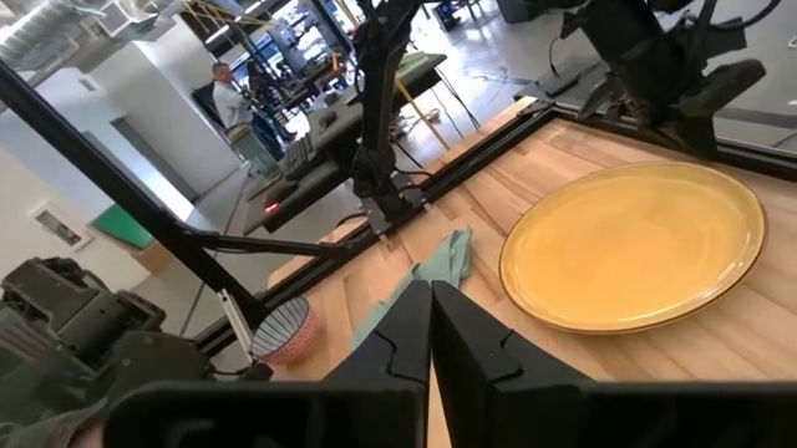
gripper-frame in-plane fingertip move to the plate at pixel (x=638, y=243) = 11 in to the right / 5 in down.
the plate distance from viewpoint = 18 in.
